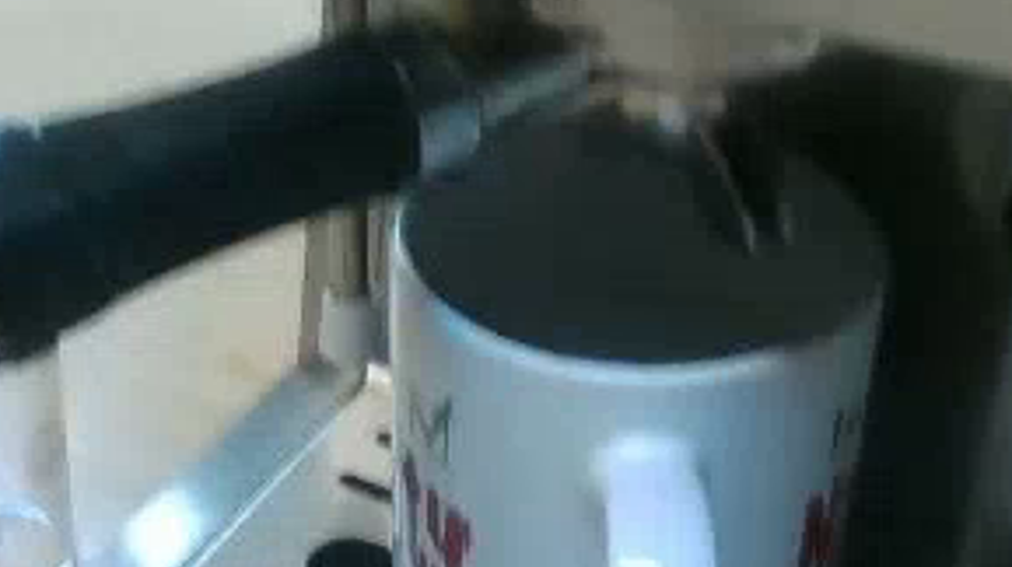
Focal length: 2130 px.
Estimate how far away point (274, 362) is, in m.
0.58
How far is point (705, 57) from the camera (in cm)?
31.2
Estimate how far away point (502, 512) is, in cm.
34.9
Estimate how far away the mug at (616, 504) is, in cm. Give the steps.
Actual size ≈ 7.5 cm
Edge pixels: (397, 468), (839, 542)
Size in the image = √((839 − 397)² + (542 − 468)²) = 448 px
Distance from the camera = focal length × actual size / size in the image = 2130 × 7.5 / 448 = 35.7 cm
